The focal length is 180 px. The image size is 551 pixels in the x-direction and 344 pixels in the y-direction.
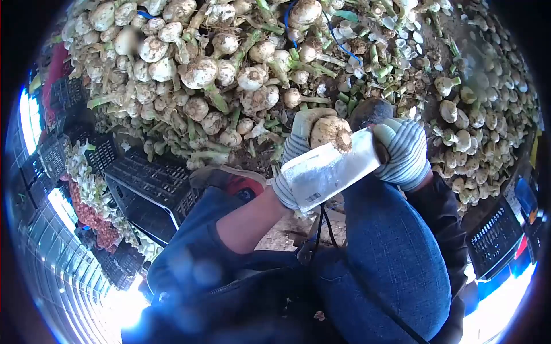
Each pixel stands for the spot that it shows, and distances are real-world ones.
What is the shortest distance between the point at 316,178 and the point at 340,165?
34mm

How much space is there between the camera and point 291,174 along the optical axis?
16.4cm

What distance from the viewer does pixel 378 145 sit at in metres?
0.202

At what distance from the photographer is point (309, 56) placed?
308mm

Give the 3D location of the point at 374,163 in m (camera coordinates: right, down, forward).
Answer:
(0.119, -0.018, 0.202)

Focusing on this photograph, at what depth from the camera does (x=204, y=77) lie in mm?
231

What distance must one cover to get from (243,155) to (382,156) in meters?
0.454

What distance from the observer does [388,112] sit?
1.034 ft

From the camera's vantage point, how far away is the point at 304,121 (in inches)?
7.37

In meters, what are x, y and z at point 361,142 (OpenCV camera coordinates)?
(0.097, -0.043, 0.194)

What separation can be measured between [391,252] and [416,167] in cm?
12.5

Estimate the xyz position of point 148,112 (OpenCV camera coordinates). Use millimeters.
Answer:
(-345, -170, 343)

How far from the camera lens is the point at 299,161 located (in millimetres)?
167

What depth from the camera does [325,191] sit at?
177mm

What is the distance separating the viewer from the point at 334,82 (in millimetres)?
368
